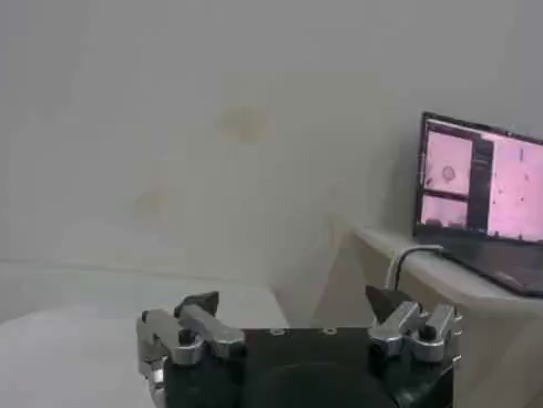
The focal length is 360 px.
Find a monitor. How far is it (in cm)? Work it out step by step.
Pixel: (485, 166)
Endpoints: (481, 235), (490, 127)
Size in pixels = sqrt((490 - 481)**2 + (235 - 127)**2) = 108 px
True size ~ 23.1 cm
Distance = focal length * true size / size in pixels = 360 * 23.1 / 108 = 77.0 cm
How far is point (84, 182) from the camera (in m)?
0.649
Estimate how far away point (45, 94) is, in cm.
60.9
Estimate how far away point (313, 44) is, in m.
0.689
